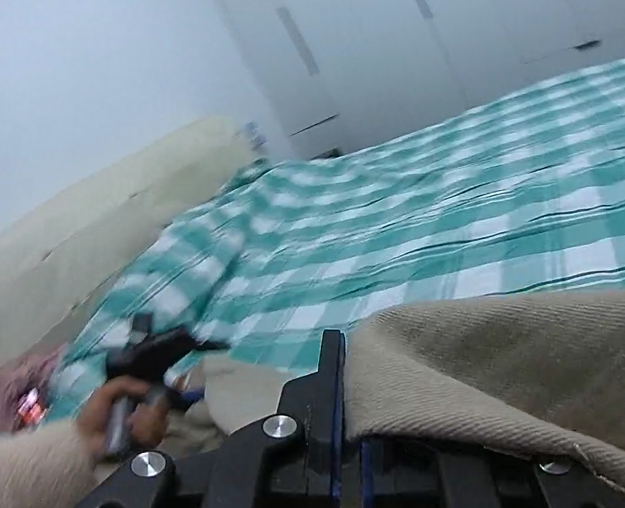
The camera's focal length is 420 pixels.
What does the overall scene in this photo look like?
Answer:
It looks like a bedroom, with a bed under a checked cover and pale cabinet doors along the wall behind it. A black gripper in the foreground is at a piece of tan fabric. At the left, a person's hand holds a dark handheld device.
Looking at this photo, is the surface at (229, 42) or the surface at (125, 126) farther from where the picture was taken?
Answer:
The surface at (229, 42).
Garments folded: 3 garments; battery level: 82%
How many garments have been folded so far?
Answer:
3 garments
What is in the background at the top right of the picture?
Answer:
White cabinet or wardrobe doors
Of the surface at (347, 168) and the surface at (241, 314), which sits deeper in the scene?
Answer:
The surface at (347, 168).
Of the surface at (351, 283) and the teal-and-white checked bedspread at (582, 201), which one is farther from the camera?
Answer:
The surface at (351, 283).
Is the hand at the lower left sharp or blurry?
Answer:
Somewhat blurry
